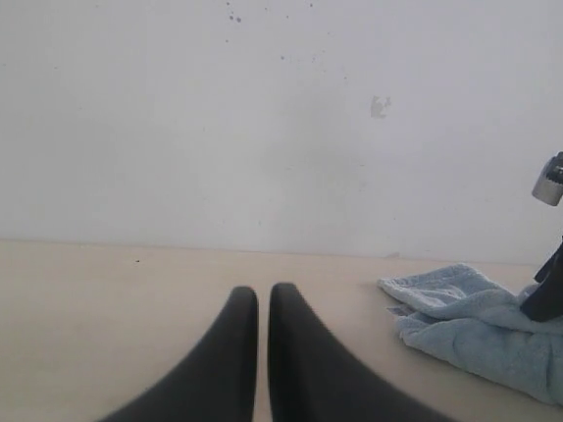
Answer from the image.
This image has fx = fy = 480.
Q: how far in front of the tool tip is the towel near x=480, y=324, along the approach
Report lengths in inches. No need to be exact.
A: 12 in
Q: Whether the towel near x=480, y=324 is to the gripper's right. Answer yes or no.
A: yes
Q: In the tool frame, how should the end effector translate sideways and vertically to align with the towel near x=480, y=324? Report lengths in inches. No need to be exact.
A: right: 8 in, down: 8 in
